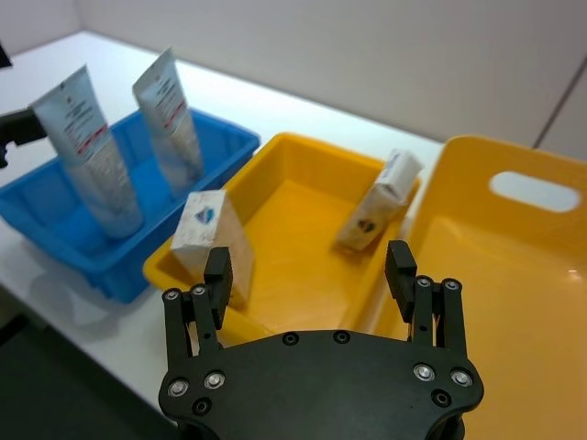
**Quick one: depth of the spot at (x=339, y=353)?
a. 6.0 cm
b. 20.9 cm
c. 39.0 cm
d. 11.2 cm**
d. 11.2 cm

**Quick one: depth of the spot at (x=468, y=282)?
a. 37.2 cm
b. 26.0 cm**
a. 37.2 cm

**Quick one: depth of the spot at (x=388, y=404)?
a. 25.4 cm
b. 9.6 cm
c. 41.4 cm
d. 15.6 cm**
b. 9.6 cm

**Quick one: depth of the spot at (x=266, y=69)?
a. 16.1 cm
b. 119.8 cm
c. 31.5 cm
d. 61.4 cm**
d. 61.4 cm

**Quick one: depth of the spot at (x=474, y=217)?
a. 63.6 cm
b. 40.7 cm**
b. 40.7 cm

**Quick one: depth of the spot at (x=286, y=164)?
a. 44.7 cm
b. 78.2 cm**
a. 44.7 cm

